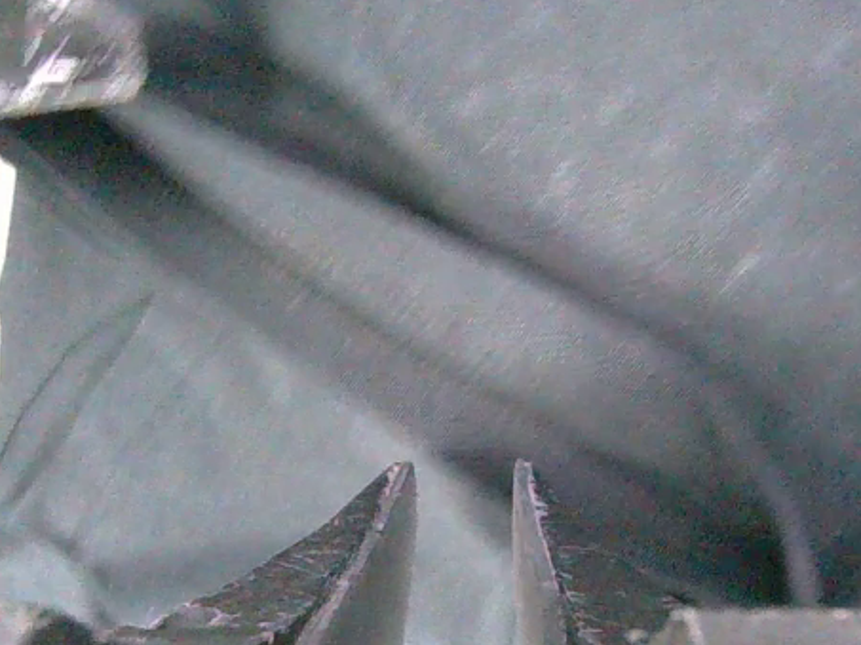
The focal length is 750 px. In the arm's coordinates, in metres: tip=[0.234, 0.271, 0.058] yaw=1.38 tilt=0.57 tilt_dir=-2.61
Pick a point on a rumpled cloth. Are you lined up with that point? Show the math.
Rumpled cloth: at (721, 185)
Where the gripper would land: (515, 421)
Error right in the picture ≈ 0.039 m
Error up in the picture ≈ 0.056 m
Picture right, in the arm's axes = (cos(yaw), sin(yaw)) = (cos(1.38), sin(1.38)) = (0.190, 0.982)
Picture up, in the arm's axes = (-sin(yaw), cos(yaw)) = (-0.982, 0.190)
Move = error right × picture right + error up × picture up = 0.039 × (0.190, 0.982) + 0.056 × (-0.982, 0.190) = (-0.048, 0.049) m
Target = tip + move = (0.234, 0.271) + (-0.048, 0.049) = (0.186, 0.320) m
Length of the move = √((-0.048)² + 0.049²) = 0.069 m
Lined up (within 0.02 m)? 0.069 ≥ 0.02, so no
